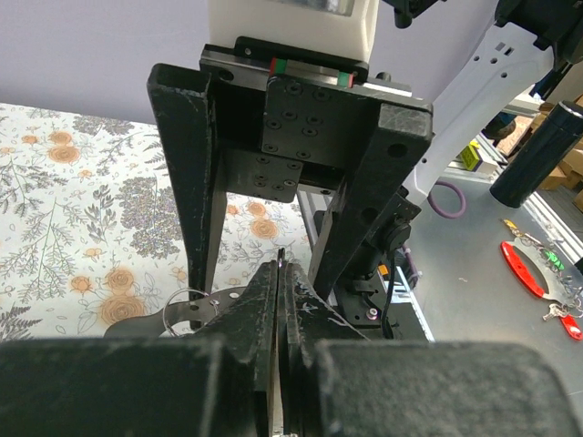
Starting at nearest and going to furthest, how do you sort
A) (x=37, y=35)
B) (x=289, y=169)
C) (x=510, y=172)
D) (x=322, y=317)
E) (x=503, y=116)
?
(x=322, y=317)
(x=289, y=169)
(x=37, y=35)
(x=510, y=172)
(x=503, y=116)

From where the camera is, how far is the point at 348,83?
138 millimetres

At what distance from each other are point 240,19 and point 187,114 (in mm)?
36

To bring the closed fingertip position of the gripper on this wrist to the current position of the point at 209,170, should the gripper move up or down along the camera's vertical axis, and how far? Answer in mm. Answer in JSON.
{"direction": "up", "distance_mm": 39}

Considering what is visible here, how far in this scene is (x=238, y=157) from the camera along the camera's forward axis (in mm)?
187

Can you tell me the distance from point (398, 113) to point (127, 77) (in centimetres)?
61.2

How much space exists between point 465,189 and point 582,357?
365 mm

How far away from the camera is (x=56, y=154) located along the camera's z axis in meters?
0.548

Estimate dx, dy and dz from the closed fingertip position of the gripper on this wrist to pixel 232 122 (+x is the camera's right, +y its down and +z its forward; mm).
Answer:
(-23, -62, 23)

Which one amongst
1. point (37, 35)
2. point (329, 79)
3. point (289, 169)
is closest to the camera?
point (329, 79)

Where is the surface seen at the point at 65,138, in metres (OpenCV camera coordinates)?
(-0.336, -0.118, 0.576)

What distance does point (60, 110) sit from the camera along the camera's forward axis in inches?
25.45

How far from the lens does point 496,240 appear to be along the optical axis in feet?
2.285

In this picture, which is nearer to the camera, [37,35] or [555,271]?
[37,35]

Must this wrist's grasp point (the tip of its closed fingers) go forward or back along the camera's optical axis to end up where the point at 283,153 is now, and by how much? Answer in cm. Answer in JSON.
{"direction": "forward", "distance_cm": 2.6}

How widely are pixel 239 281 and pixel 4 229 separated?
10.69 inches

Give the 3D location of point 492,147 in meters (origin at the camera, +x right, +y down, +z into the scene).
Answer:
(0.521, -0.183, 1.017)

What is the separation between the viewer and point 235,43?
0.458ft

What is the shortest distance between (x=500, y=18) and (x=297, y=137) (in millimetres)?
342

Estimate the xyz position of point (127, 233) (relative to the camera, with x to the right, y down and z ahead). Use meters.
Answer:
(-0.204, 0.019, 0.482)

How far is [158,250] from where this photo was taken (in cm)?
47.5

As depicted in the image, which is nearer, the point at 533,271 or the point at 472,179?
the point at 533,271

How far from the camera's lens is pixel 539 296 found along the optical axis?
2.008 feet

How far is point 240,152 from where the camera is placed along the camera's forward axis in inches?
7.17

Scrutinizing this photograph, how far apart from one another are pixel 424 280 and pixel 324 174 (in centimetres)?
42.2

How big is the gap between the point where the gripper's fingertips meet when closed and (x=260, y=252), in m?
0.375

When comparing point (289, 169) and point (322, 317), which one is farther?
point (289, 169)
